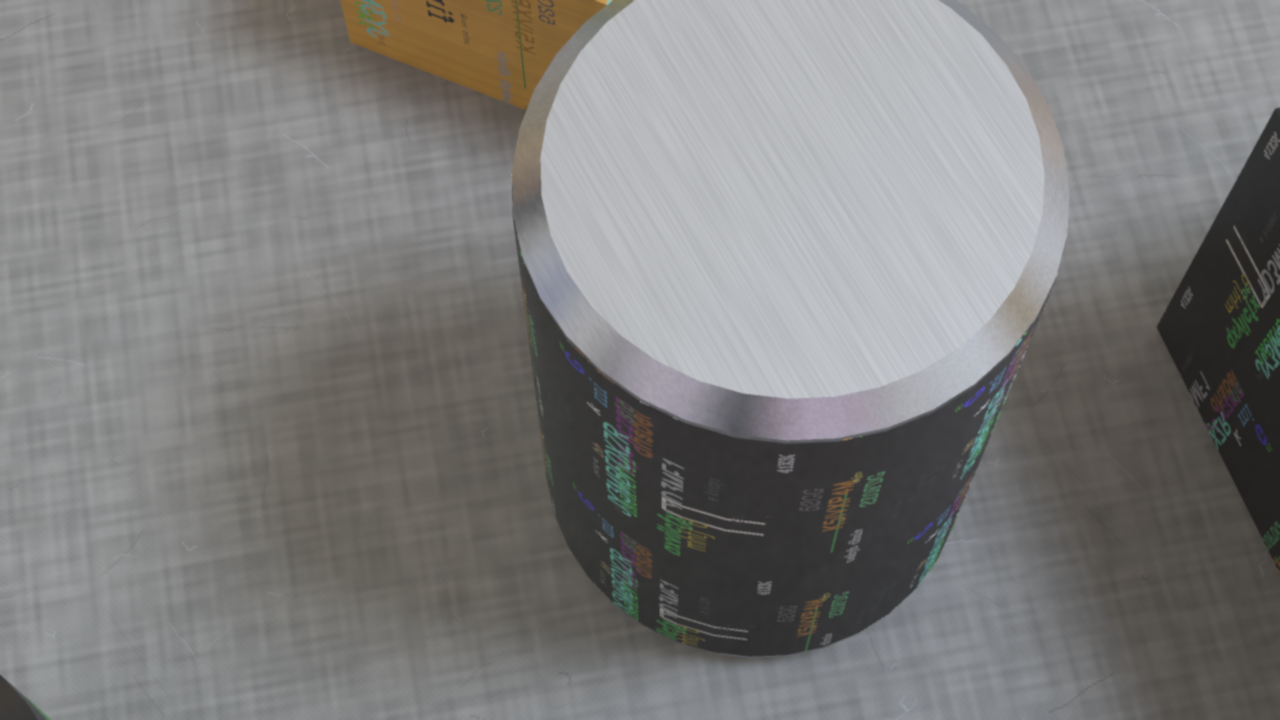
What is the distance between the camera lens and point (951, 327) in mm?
261

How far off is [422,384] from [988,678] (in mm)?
114

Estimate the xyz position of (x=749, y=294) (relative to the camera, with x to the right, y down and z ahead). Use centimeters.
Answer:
(1.4, -0.8, 26.3)

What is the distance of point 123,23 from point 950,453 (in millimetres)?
207

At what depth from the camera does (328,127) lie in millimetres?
399

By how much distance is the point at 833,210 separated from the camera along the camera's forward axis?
0.27 metres

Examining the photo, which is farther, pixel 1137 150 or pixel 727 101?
pixel 1137 150

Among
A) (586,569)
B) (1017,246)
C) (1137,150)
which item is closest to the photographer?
(1017,246)

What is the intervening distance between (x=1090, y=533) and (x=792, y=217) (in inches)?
4.93

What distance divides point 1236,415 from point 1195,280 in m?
0.03

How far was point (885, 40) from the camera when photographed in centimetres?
27.8

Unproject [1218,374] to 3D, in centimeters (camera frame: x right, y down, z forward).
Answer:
(10.1, 0.3, 36.0)

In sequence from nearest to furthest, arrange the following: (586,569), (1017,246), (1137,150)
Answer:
1. (1017,246)
2. (586,569)
3. (1137,150)

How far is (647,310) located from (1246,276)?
12.3 centimetres

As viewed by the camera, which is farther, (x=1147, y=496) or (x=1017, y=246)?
(x=1147, y=496)

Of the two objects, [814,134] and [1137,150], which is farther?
[1137,150]

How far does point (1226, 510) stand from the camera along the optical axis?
367 mm

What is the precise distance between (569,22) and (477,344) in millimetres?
62

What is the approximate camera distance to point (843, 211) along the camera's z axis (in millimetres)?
268

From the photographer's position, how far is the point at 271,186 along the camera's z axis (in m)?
0.39

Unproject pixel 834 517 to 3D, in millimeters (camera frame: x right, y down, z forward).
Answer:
(27, 22, 288)

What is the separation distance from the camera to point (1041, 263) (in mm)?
266

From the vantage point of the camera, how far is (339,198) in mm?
393
